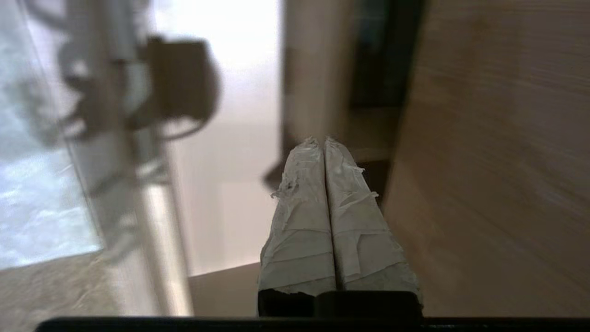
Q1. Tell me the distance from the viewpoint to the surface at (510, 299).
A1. It's roughly 8.2 inches from the lens.

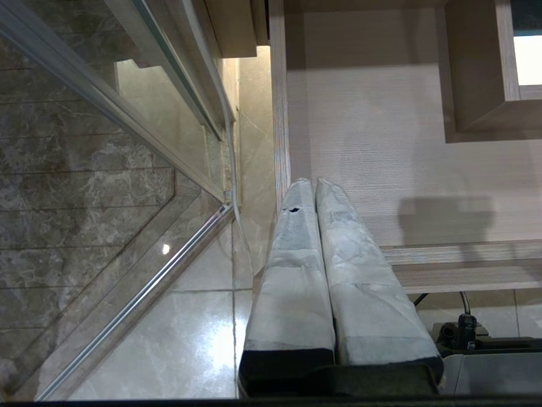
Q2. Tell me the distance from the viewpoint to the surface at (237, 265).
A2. It's roughly 31.0 inches from the lens.

